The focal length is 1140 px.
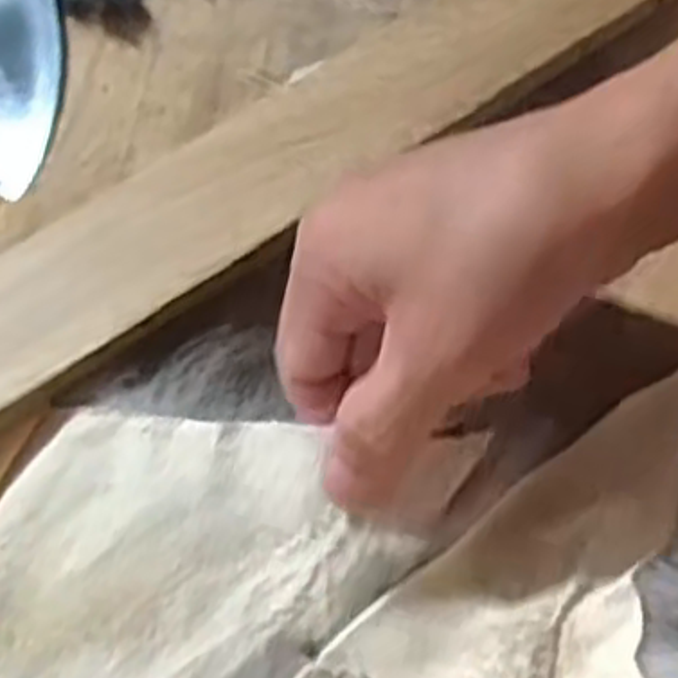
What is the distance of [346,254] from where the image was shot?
267 millimetres

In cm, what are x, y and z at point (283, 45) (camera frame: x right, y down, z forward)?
(-1.9, -10.2, 39.3)

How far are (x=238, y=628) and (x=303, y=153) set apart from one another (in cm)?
13.9

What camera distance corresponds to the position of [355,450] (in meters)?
0.274

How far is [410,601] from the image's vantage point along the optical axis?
295mm

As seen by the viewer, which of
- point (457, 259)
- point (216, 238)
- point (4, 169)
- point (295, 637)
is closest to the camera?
point (457, 259)

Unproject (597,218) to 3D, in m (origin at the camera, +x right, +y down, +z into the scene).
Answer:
(0.057, -0.026, 0.248)

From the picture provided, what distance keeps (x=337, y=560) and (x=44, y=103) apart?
0.636 ft

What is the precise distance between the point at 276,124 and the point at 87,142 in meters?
0.073

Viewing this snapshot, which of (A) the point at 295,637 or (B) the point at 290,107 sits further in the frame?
(B) the point at 290,107

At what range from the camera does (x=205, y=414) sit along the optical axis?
32.6 cm

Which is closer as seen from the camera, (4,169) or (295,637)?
(295,637)

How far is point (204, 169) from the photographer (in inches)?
13.57

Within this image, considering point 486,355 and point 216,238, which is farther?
point 216,238

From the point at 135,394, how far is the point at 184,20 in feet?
0.499

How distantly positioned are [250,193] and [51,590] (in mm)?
125

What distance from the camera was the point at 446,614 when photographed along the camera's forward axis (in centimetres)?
29.3

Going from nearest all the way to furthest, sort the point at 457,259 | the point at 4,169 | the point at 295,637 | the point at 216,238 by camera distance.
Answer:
the point at 457,259
the point at 295,637
the point at 216,238
the point at 4,169

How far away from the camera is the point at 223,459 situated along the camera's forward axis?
12.21 inches

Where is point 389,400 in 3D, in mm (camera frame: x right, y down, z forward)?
(12, 14, 264)

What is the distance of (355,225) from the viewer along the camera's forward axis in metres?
0.268

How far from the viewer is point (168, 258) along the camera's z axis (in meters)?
0.332
